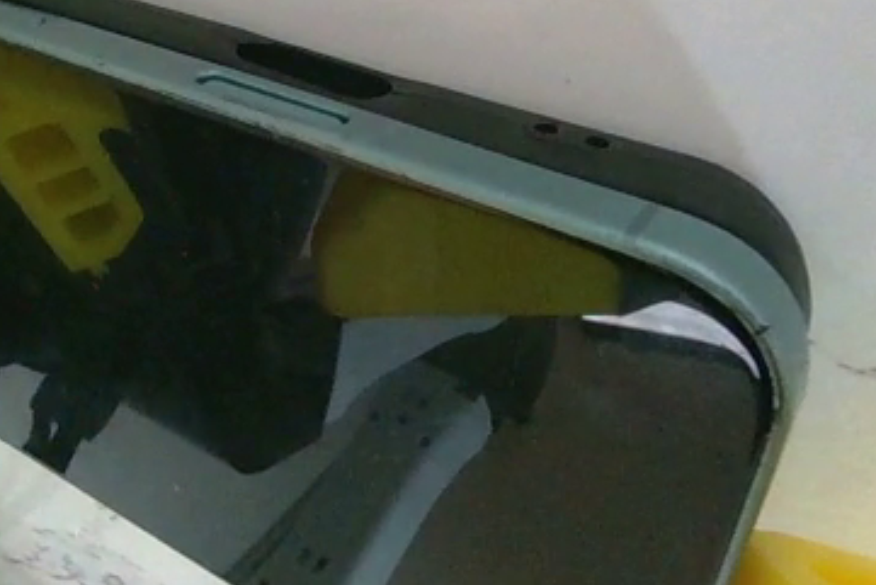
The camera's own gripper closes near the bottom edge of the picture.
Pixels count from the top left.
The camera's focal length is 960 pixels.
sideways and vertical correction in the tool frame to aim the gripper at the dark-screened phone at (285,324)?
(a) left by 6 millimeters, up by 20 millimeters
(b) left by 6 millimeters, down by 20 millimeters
a

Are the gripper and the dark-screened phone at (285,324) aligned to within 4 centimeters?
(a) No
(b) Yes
b

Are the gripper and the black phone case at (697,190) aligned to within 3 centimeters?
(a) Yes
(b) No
b

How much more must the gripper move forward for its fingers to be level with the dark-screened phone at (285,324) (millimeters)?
15 millimeters

